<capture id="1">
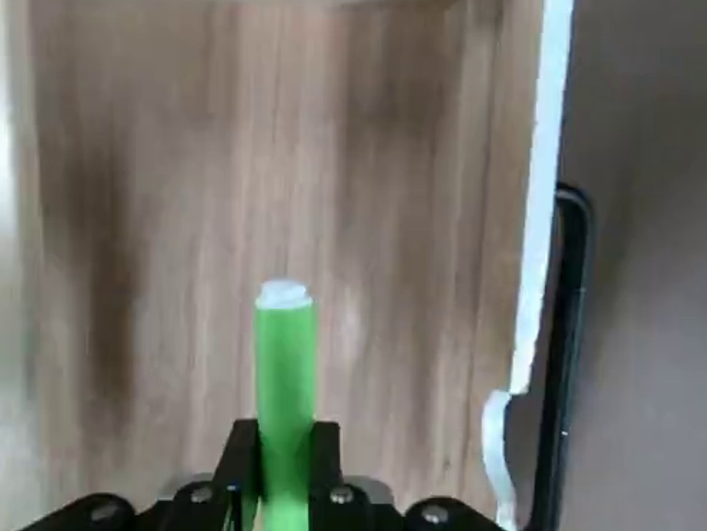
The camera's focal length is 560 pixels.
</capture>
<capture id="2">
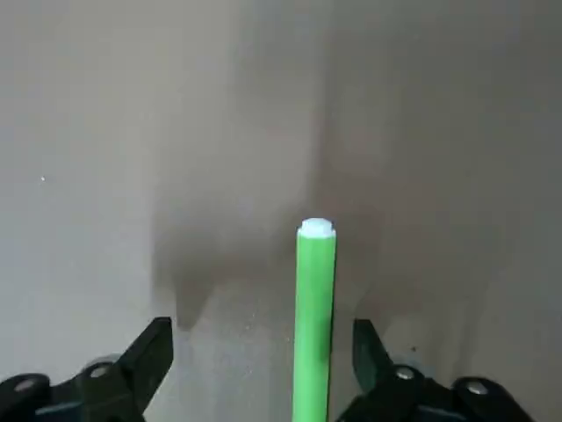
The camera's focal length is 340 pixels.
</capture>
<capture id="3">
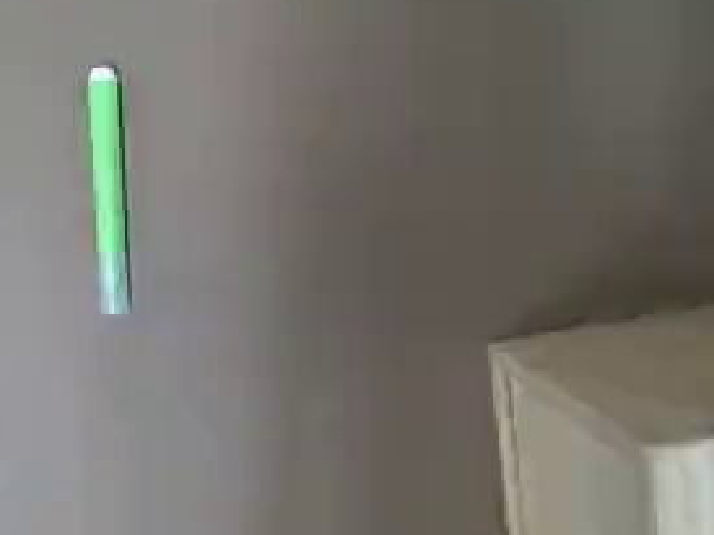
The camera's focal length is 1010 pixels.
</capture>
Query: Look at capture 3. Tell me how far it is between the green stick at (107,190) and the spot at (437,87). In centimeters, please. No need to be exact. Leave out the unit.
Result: 19
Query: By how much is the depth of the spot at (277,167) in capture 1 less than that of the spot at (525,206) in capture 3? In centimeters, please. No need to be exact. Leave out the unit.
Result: 36
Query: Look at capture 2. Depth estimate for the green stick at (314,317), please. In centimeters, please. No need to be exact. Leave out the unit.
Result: 15
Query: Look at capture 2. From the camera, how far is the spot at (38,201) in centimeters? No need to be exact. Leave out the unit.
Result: 16
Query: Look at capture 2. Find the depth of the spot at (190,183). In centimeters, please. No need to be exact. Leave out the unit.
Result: 15
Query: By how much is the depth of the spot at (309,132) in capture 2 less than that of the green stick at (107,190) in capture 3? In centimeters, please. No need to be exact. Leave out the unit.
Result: 41
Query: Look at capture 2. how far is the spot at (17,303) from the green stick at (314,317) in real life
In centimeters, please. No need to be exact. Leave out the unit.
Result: 15
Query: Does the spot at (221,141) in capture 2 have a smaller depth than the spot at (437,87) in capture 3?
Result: yes
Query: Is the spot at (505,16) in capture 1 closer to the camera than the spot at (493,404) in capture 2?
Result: no
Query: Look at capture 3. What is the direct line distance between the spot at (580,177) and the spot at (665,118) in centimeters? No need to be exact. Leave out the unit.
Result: 6
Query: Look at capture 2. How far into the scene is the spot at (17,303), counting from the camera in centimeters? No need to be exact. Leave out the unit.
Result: 17
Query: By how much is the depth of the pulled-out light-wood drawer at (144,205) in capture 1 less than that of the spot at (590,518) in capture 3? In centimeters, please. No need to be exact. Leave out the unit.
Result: 24
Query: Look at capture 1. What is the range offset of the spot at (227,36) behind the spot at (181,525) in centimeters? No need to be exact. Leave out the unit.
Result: 12
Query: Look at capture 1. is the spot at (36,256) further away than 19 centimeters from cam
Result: no
